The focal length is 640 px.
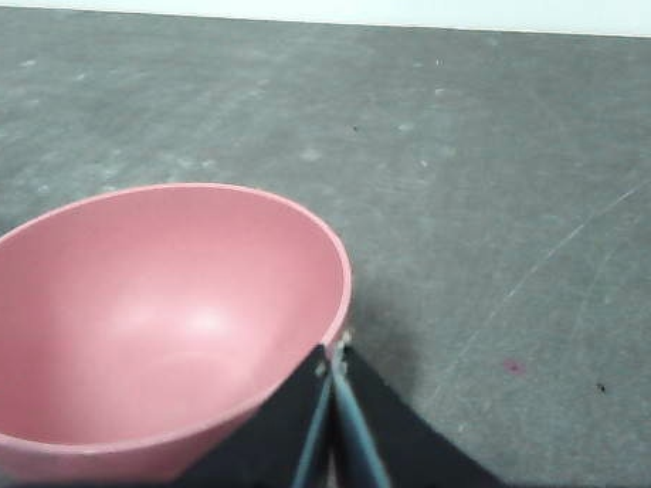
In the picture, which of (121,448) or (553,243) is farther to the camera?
(553,243)

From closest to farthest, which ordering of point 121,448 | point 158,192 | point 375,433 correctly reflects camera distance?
1. point 375,433
2. point 121,448
3. point 158,192

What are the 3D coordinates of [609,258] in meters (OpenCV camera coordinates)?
(0.159, 0.008, 0.357)

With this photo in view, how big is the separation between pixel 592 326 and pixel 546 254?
6.1 cm

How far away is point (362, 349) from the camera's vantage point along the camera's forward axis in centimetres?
30.5

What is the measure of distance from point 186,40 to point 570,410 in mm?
588

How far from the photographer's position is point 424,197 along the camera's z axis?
1.370 ft

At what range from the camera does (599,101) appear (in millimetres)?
540

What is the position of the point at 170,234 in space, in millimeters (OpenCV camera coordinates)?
(-71, -4, 293)

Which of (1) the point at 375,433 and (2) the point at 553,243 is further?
(2) the point at 553,243

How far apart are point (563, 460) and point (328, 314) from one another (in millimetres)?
110

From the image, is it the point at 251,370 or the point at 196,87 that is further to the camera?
the point at 196,87

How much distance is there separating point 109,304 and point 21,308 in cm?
3.9

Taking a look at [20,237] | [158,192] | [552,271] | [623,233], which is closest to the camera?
[20,237]

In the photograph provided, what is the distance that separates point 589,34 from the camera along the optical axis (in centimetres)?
69.0

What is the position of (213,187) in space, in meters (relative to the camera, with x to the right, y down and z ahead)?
(-0.050, -0.025, 0.286)

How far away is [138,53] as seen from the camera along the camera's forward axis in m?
0.674

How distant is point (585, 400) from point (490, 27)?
549mm

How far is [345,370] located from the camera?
115 mm

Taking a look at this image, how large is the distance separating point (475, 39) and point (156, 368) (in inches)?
21.56

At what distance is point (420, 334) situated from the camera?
31.1 centimetres

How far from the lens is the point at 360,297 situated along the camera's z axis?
337 mm

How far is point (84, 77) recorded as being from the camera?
2.019 feet
